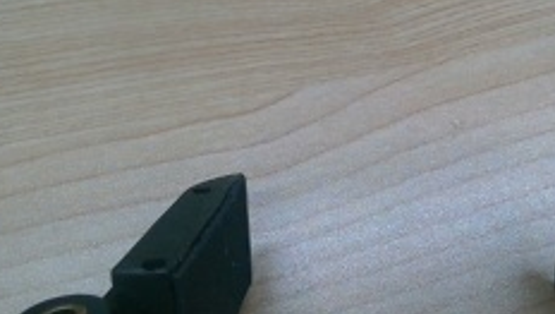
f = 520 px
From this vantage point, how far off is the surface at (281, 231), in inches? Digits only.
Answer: 4.5
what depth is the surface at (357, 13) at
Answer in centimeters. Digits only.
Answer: 14.8
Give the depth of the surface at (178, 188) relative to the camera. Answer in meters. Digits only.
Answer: 0.124
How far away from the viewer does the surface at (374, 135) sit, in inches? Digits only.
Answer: 5.0
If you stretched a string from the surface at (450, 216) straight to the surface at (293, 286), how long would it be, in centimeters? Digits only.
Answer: 3.8
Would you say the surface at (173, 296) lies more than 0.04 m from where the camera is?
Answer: yes
